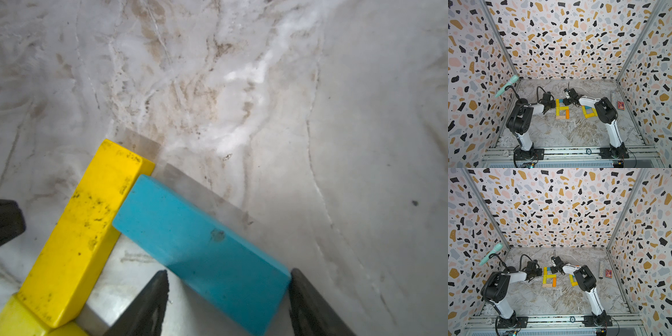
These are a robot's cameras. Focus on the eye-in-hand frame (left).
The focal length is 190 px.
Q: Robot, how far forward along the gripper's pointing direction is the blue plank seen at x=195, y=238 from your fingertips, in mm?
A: That'd be 8 millimetres.
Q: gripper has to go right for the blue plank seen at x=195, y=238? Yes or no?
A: no
